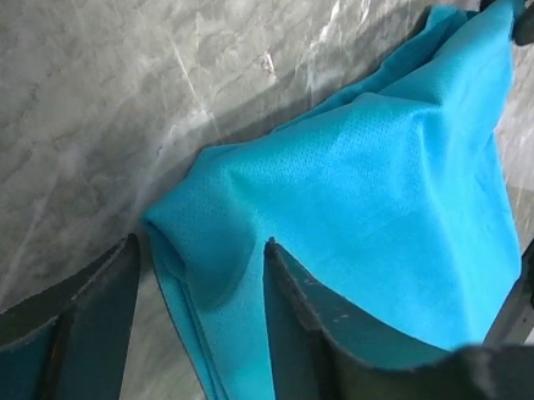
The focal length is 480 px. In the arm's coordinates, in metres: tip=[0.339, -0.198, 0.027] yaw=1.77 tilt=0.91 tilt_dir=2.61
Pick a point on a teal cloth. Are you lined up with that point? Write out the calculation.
Teal cloth: pixel (379, 188)
Spot straight below the gripper: (194, 248)
Gap right in the image: about 0.076 m
Gap up in the image: about 0.012 m
Image right, in the arm's axes = (cos(yaw), sin(yaw)) = (cos(1.77), sin(1.77)) = (-0.198, 0.980)
Image up, in the arm's axes = (-sin(yaw), cos(yaw)) = (-0.980, -0.198)
Move = gap right * image right + gap up * image up = 0.076 * (-0.198, 0.980) + 0.012 * (-0.980, -0.198) = (-0.027, 0.072) m
Target = tip + move = (0.339, -0.198) + (-0.027, 0.072) = (0.312, -0.126) m
Distance to move = sqrt((-0.027)^2 + 0.072^2) = 0.077 m
Lined up (within 0.02 m)? 0.077 >= 0.02, so no
